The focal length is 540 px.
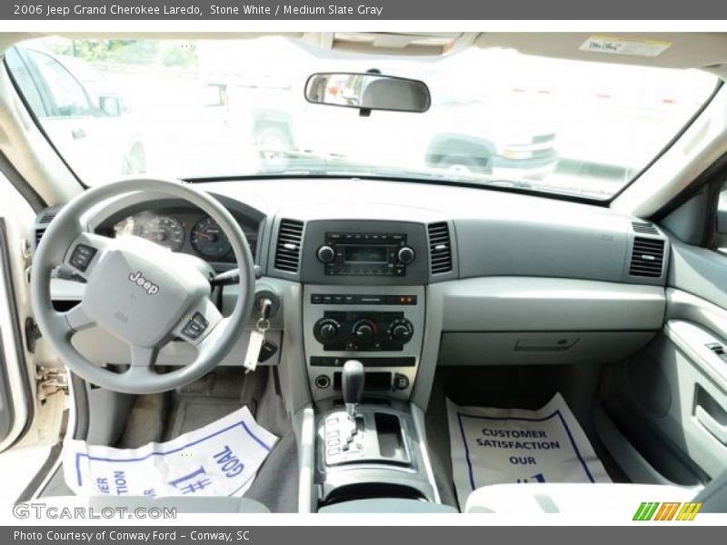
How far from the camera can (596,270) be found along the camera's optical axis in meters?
2.44

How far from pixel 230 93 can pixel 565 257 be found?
2515mm

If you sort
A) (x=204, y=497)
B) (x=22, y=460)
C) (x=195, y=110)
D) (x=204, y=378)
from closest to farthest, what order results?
(x=204, y=497) → (x=22, y=460) → (x=204, y=378) → (x=195, y=110)

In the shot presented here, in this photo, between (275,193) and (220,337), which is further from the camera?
(275,193)

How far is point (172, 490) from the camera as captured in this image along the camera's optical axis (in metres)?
2.26

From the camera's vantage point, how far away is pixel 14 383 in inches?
90.5

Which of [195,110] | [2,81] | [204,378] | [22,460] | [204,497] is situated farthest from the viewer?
[195,110]

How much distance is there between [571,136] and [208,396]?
9.22 ft

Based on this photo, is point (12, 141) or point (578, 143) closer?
point (12, 141)

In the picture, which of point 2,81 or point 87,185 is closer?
point 2,81

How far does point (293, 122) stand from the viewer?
355 cm

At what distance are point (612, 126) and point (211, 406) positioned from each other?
3.24m

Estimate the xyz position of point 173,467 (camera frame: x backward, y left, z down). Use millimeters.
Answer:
(-2391, 836, 856)

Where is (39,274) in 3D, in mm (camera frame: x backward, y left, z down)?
(-1581, 941, 7)

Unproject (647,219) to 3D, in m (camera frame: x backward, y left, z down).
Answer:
(-2.57, -1.34, -0.25)

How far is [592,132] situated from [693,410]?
2172mm

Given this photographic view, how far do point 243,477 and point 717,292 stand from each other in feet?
7.04

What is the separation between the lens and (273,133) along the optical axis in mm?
3430

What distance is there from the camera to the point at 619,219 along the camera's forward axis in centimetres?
251

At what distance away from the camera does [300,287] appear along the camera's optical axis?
7.21 feet

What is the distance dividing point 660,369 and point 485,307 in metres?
0.89

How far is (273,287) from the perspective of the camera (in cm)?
217

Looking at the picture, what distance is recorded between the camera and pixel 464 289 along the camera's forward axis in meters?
2.34
